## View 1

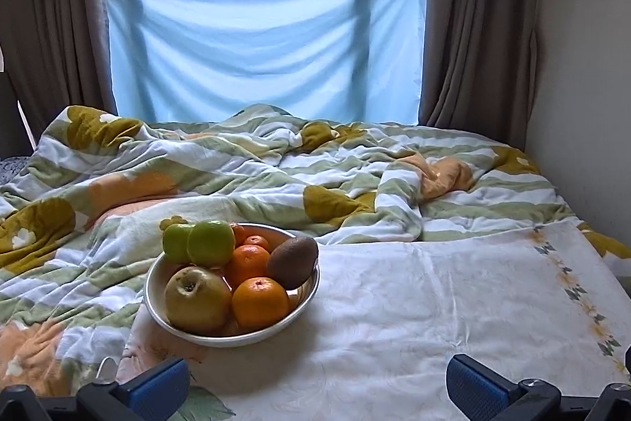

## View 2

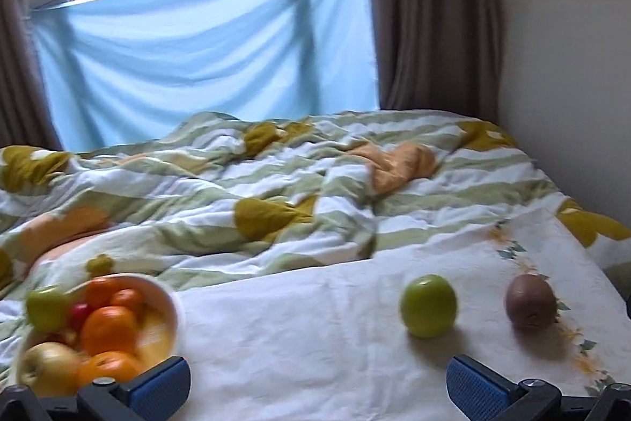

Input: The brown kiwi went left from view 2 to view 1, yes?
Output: Yes.
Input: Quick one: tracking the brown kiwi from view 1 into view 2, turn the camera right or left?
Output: Right.
